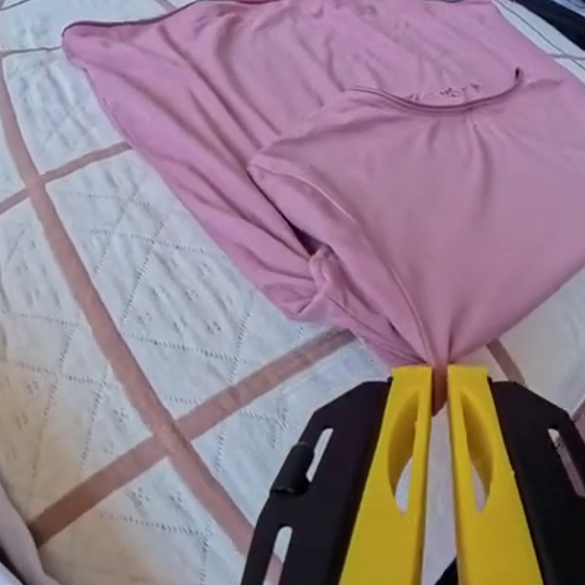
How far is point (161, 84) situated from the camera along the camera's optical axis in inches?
13.36

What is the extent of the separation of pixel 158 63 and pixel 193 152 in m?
0.139

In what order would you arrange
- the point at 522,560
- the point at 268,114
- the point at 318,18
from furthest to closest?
1. the point at 318,18
2. the point at 268,114
3. the point at 522,560

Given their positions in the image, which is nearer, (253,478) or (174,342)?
(253,478)

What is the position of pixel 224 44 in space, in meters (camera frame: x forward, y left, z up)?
(0.386, 0.082, 0.247)

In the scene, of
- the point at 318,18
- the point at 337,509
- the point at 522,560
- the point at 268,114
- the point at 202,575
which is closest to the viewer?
the point at 522,560

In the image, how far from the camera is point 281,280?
0.802 feet

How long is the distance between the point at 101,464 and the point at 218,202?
0.165m

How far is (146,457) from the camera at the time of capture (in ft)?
0.647

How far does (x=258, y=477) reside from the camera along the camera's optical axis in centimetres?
20.0

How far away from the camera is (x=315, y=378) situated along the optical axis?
0.752 feet

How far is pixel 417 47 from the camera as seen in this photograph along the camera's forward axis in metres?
0.429

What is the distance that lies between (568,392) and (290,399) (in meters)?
0.238

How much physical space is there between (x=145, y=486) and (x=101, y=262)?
0.134 m

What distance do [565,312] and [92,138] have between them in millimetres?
402

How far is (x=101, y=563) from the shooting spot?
0.170m

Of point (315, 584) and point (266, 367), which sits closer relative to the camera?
point (315, 584)

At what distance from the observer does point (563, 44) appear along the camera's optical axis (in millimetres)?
604

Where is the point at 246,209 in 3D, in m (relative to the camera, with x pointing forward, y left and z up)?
(0.270, 0.031, 0.053)

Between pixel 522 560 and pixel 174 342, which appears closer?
pixel 522 560

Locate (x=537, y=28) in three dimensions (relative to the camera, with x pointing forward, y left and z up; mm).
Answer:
(605, -403, 528)

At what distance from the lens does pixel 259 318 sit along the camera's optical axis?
242mm
